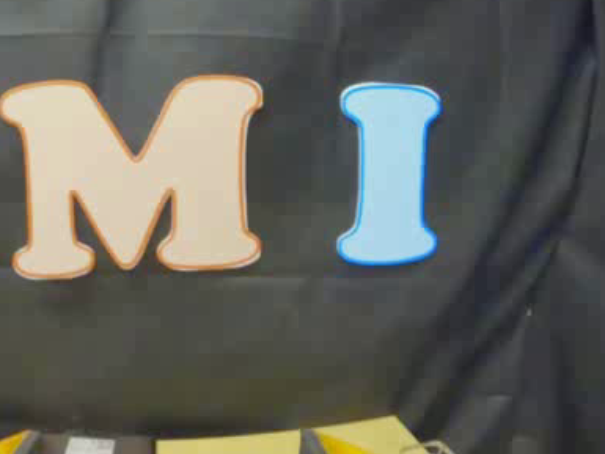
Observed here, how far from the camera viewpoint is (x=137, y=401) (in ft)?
2.480

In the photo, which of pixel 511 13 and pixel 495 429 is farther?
pixel 495 429

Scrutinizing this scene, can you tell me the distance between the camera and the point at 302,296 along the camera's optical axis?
0.795 metres

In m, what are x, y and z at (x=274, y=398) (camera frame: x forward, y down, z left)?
(0.822, 0.328, 0.037)

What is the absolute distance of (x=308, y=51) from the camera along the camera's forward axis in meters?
0.719

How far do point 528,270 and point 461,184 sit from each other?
292 mm

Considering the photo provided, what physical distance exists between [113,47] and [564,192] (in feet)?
2.783

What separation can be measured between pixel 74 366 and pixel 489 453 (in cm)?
94.4

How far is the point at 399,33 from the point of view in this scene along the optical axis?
0.755 metres

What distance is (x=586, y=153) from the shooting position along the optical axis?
910 millimetres

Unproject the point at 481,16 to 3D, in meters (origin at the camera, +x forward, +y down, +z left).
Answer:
(0.794, -0.412, -0.333)

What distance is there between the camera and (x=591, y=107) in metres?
0.894

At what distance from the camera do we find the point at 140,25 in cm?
64.5

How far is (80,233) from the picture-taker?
0.681 m

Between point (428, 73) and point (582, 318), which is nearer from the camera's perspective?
point (428, 73)

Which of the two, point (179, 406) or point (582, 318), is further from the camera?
point (582, 318)

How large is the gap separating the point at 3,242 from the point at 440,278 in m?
0.703
